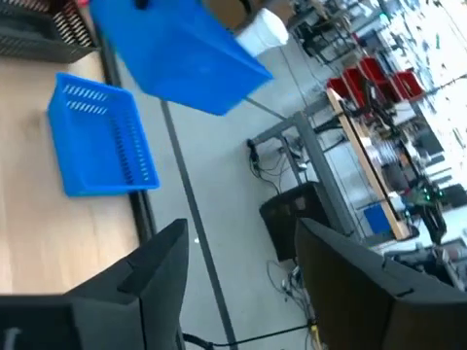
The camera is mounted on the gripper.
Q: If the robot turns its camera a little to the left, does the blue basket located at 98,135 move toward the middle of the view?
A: yes
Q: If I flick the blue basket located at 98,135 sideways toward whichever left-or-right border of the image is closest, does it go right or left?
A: left
